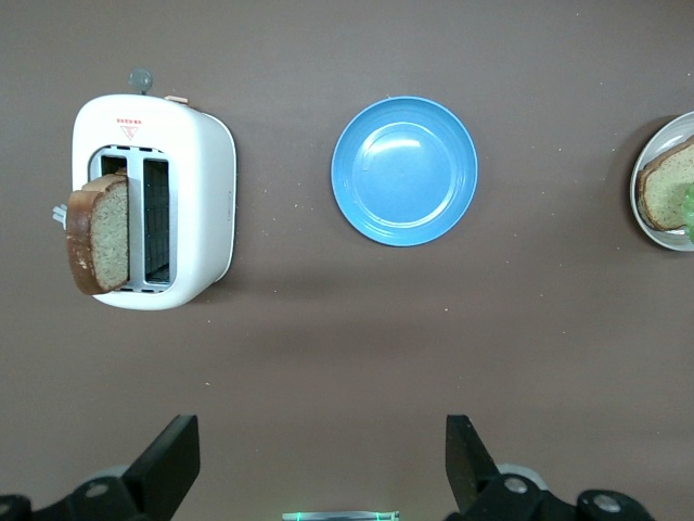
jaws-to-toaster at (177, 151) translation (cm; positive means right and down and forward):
[-16.4, -15.3, 26.9]
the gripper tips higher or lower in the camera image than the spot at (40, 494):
higher
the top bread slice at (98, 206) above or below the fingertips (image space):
above
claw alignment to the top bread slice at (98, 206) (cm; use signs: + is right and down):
[-21.3, -9.6]
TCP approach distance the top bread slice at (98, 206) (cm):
21.2
